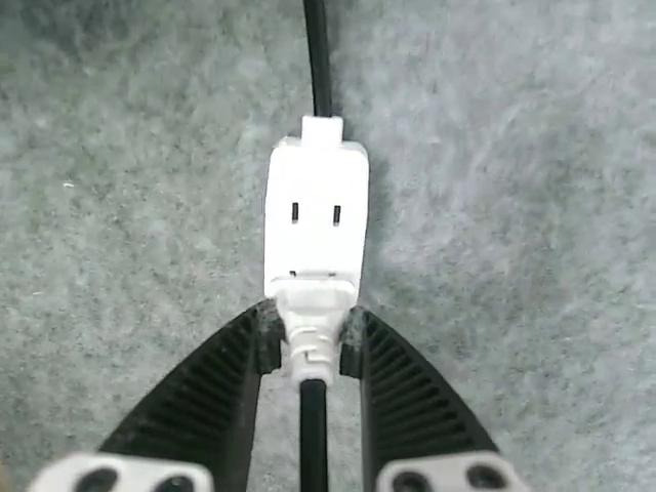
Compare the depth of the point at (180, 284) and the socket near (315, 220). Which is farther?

point at (180, 284)

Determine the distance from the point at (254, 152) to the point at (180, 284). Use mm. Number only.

57

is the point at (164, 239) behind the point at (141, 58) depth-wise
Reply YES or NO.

YES

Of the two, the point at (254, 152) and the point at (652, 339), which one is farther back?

point at (652, 339)

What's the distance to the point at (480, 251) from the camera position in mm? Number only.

174

